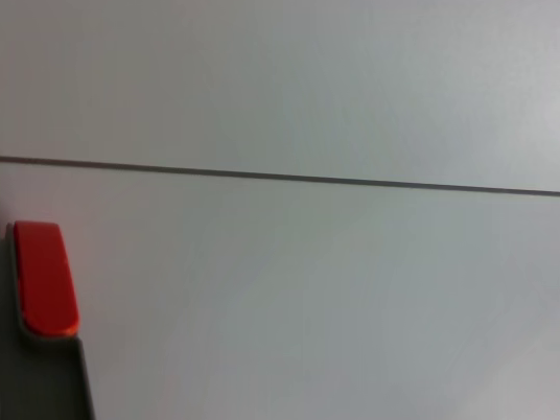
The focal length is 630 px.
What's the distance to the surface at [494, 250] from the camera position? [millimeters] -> 587 mm
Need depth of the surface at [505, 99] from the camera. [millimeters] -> 498 mm
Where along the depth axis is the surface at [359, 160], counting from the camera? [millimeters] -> 479 mm
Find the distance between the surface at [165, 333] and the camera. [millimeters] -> 492 mm
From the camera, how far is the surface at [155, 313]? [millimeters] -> 478 mm
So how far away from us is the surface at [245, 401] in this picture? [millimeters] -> 562 mm
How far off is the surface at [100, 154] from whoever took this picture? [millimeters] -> 401 mm
